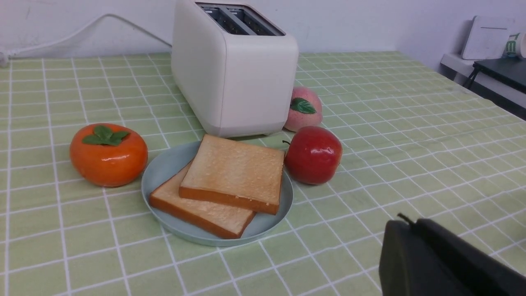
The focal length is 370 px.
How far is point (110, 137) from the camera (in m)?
0.43
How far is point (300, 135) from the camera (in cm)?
50.3
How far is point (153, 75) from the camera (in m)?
0.72
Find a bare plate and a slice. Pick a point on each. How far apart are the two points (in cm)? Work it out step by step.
Bare plate: pixel (172, 159), depth ≈ 49.7 cm
Slice: pixel (232, 178), depth ≈ 45.5 cm
Offset across the image ≈ 8.7 cm
Depth offset = 49.7 − 45.5 = 4.2 cm
Total distance = √(offset across the image² + depth offset²) = √(8.7² + 4.2²) = 9.7 cm
